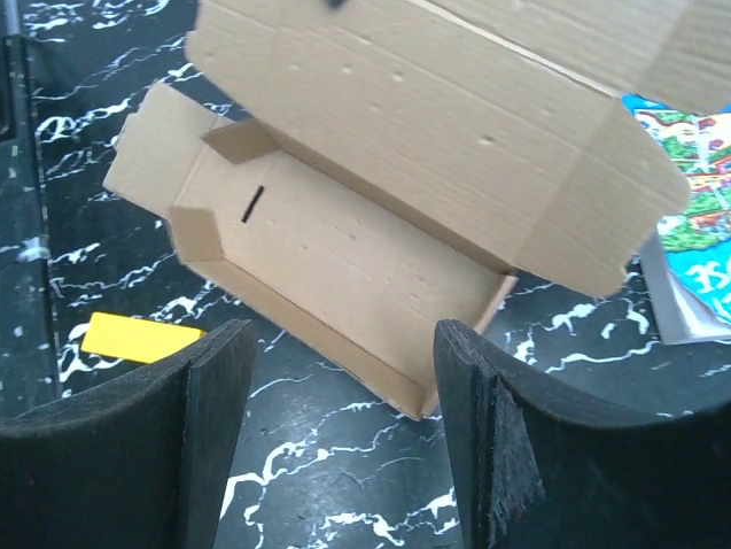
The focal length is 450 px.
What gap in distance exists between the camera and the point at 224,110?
384 mm

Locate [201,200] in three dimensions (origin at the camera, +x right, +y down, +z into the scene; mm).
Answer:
(-119, -54, 327)

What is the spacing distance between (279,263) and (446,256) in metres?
0.115

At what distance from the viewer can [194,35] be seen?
0.819 feet

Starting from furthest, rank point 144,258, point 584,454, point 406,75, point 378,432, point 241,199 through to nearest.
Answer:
1. point 144,258
2. point 241,199
3. point 378,432
4. point 406,75
5. point 584,454

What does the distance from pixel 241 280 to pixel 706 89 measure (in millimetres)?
257

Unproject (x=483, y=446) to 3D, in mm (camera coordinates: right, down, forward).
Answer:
(25, 37, 96)

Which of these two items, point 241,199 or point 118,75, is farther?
point 118,75

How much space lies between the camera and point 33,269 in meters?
0.367

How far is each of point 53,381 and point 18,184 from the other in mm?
186

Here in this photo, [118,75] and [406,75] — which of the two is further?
[118,75]

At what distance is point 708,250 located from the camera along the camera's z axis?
268mm

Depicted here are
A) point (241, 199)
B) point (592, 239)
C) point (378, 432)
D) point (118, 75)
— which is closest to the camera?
point (592, 239)

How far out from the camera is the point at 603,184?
0.193 m

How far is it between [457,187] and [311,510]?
214 millimetres

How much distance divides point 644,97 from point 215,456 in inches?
7.96

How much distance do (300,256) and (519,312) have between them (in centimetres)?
15.3

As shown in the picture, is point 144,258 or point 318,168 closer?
point 318,168

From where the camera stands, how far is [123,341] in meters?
0.317

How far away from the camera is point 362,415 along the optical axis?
0.294 meters

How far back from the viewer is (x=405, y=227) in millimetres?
300

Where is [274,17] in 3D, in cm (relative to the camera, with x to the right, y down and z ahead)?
(-4.7, -13.4, 23.6)

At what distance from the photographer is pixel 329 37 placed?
230 mm
